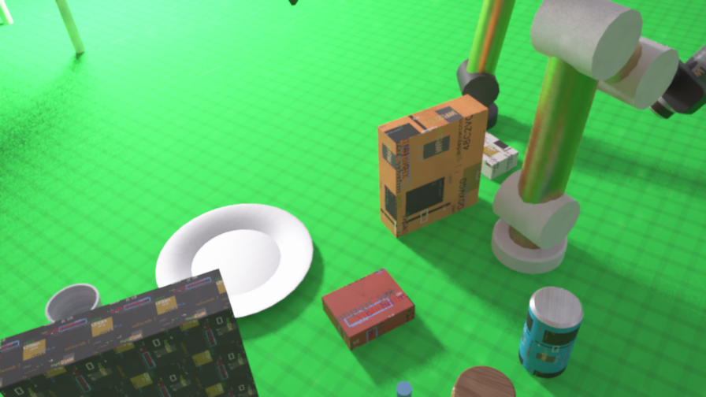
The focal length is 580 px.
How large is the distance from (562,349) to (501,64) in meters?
0.896

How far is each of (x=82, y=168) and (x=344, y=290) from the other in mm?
676

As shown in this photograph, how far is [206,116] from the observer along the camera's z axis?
4.411 feet

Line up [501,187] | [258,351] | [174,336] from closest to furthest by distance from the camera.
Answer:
[174,336] → [258,351] → [501,187]

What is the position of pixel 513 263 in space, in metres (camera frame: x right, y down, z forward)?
(0.258, 0.105, 0.931)

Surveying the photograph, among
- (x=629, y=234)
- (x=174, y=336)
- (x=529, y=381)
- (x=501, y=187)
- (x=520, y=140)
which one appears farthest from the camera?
(x=520, y=140)

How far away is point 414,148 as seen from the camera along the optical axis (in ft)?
2.972

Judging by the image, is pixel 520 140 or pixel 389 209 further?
pixel 520 140

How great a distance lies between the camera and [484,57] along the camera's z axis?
114.6 centimetres

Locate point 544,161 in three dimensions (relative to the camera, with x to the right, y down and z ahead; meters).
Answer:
(0.273, -0.052, 0.827)

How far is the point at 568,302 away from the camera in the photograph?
0.740 metres

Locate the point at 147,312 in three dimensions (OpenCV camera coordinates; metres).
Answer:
(-0.189, 0.105, 0.534)

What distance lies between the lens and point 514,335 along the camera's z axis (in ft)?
2.789

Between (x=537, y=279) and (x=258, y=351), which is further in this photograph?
(x=537, y=279)

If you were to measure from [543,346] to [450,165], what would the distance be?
0.343 m

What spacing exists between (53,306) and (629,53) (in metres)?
0.839

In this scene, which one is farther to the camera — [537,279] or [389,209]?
[389,209]

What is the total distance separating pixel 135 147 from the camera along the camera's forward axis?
4.151 ft

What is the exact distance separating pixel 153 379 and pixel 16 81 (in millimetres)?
1289

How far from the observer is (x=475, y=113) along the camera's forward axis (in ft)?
3.050

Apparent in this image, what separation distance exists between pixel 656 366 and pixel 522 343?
0.191 meters

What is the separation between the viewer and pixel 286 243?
39.66 inches

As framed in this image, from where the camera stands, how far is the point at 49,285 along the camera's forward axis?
972mm
